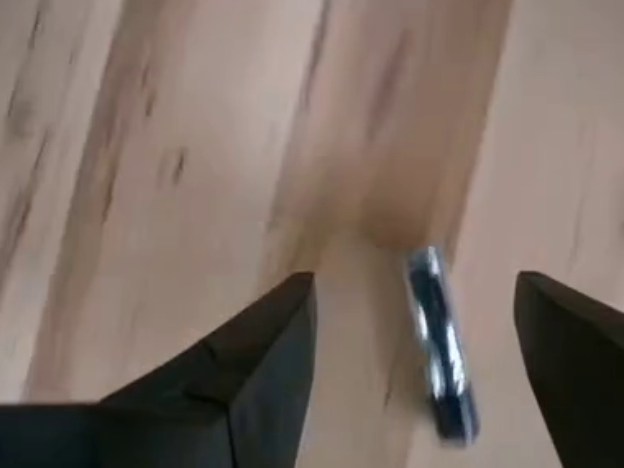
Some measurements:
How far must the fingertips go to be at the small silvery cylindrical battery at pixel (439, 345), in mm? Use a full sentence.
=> Distance from the claw tips to the small silvery cylindrical battery at pixel (439, 345) is estimated at 19 mm.
